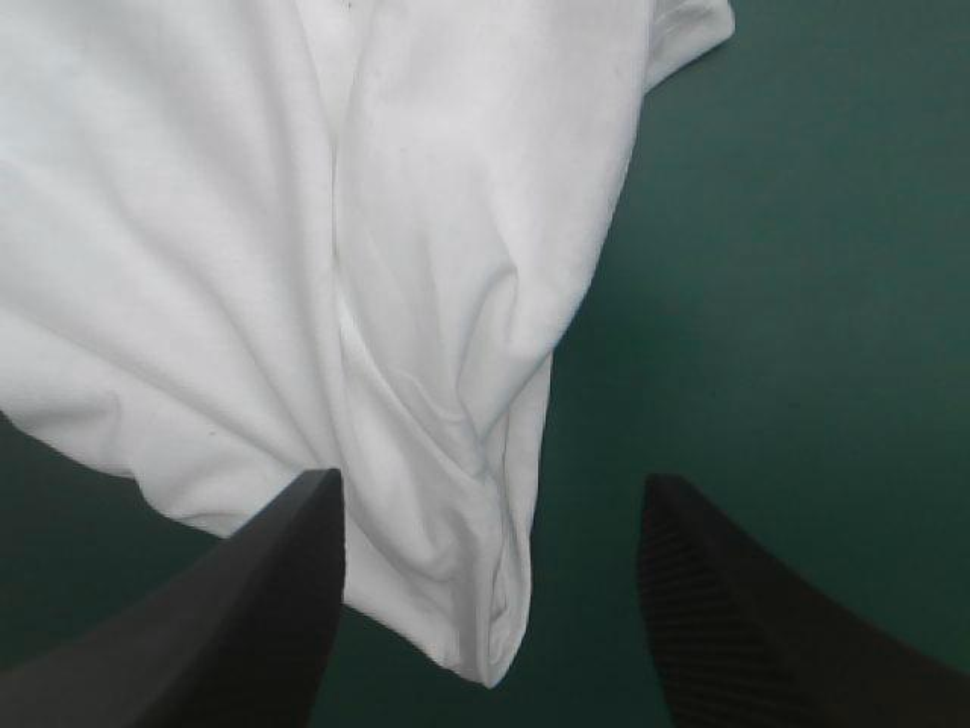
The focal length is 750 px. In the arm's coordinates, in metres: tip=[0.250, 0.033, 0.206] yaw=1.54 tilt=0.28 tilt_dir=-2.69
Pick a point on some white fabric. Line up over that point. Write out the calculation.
White fabric: at (305, 226)
Going straight down, the gripper lands at: (536, 387)
Gap right in the image ~ -0.072 m
Gap up in the image ~ 0.050 m
Image right, in the arm's axes = (cos(yaw), sin(yaw)) = (cos(1.54), sin(1.54)) = (0.031, 1.000)
Image up, in the arm's axes = (-sin(yaw), cos(yaw)) = (-1.000, 0.031)
Move = gap right * image right + gap up * image up = -0.072 * (0.031, 1.000) + 0.050 * (-1.000, 0.031) = (-0.052, -0.070) m
New position = tip + move = (0.250, 0.033) + (-0.052, -0.070) = (0.198, -0.037) m
Length of the move = sqrt((-0.052)**2 + (-0.070)**2) = 0.087 m
Lined up before moving (within 0.02 m)? 0.087 >= 0.02, so no
